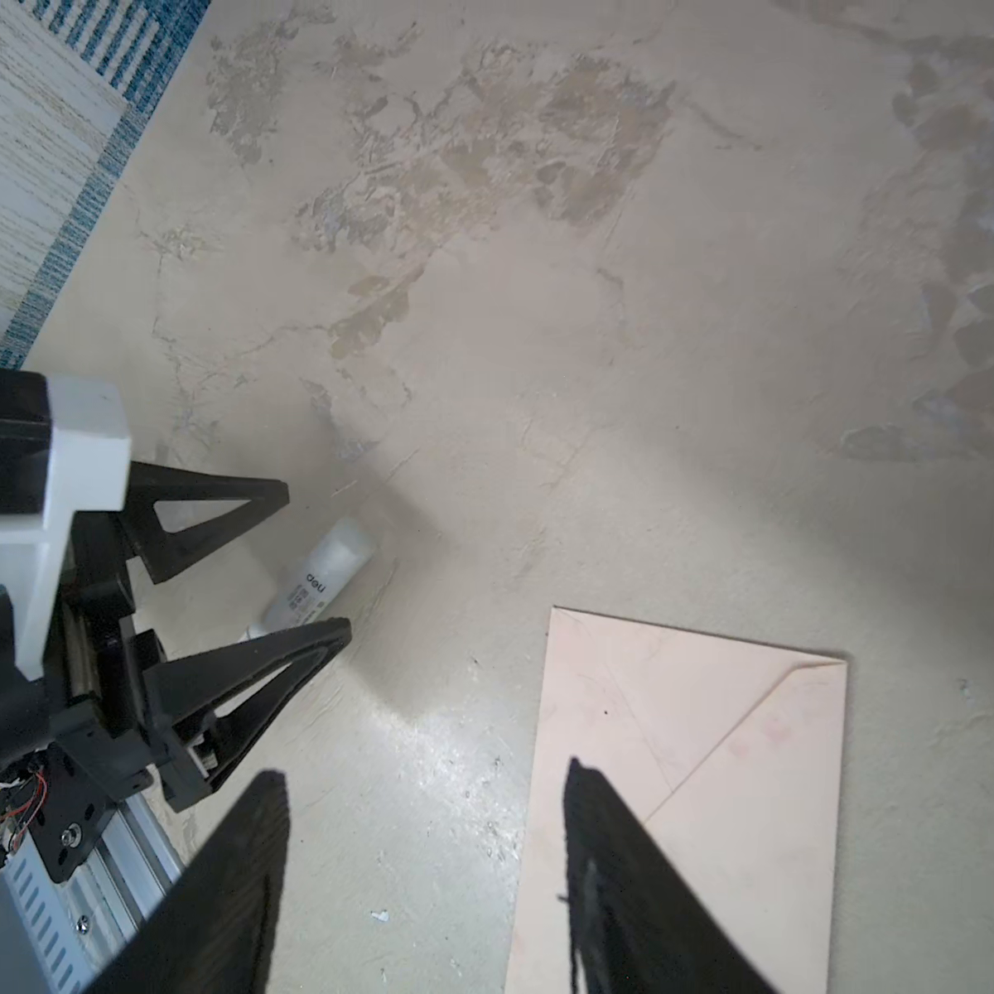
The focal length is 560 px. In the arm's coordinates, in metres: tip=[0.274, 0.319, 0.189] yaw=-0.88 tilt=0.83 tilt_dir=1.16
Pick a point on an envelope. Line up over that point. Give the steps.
Envelope: at (704, 719)
Going straight down, the gripper lands at: (596, 708)
Gap right in the picture ≈ 0.042 m
Gap up in the picture ≈ -0.002 m
Picture right, in the arm's axes = (cos(yaw), sin(yaw)) = (cos(-0.88), sin(-0.88)) = (0.637, -0.771)
Picture up, in the arm's axes = (-sin(yaw), cos(yaw)) = (0.771, 0.637)
Move = gap right × picture right + gap up × picture up = 0.042 × (0.637, -0.771) + (-0.002) × (0.771, 0.637) = (0.025, -0.034) m
Target = tip + move = (0.274, 0.319) + (0.025, -0.034) = (0.299, 0.285) m
Distance to move = √(0.025² + (-0.034)²) = 0.042 m
Lined up already (within 0.02 m)? 0.042 ≥ 0.02, so no
